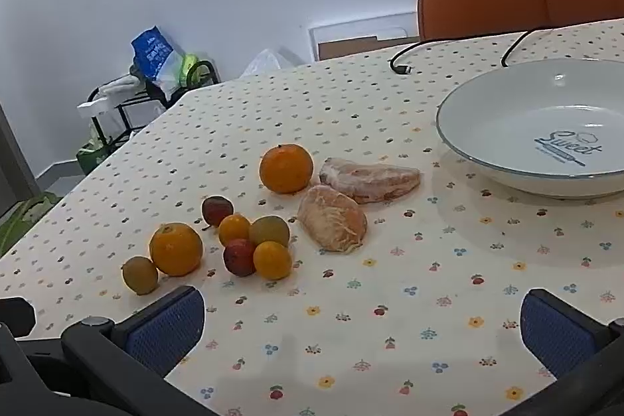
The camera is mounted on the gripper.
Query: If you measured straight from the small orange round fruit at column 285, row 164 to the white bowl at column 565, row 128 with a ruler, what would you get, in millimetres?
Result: Roughly 230 millimetres in a straight line.
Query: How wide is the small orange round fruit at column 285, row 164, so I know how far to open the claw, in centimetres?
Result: 4.4 centimetres, roughly.
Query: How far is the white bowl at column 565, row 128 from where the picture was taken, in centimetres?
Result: Its depth is about 38.3 centimetres.
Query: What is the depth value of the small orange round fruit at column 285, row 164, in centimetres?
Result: Its depth is about 39.3 centimetres.
